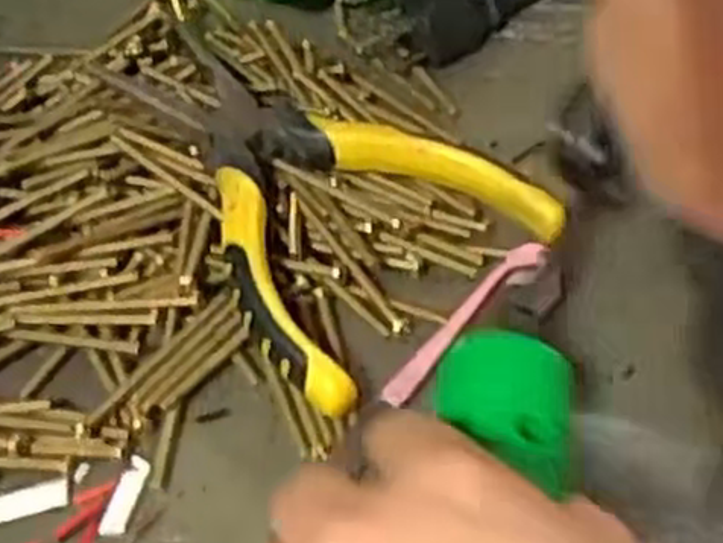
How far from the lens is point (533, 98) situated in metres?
0.394

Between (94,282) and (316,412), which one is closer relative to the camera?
(316,412)

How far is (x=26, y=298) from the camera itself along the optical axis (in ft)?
1.109

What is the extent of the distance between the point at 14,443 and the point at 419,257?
125 millimetres

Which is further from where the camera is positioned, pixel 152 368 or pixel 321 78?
pixel 321 78

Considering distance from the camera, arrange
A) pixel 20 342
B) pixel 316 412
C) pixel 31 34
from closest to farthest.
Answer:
pixel 316 412, pixel 20 342, pixel 31 34

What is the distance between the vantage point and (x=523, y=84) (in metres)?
0.400

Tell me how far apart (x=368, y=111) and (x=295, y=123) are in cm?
4.2

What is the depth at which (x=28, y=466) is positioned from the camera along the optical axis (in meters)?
0.309

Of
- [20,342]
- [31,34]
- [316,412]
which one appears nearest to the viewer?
[316,412]

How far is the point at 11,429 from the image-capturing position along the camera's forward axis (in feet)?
1.036

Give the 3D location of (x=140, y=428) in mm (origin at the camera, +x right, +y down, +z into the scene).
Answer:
(-59, 42, 311)

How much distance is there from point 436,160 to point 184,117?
7.9cm

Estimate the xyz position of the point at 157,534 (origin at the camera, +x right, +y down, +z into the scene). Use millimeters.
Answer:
(-52, 67, 292)

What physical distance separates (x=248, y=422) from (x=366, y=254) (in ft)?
0.204

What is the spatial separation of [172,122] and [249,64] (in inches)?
1.88

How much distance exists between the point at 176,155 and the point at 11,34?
0.127m

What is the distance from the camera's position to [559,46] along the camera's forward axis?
0.412 meters

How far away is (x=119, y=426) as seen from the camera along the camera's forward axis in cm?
31.3

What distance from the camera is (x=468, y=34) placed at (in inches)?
16.12

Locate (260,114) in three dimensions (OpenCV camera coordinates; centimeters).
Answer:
(-3.0, -4.8, 35.5)

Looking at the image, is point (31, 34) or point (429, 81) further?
point (31, 34)

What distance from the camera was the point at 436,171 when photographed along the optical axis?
35.1cm
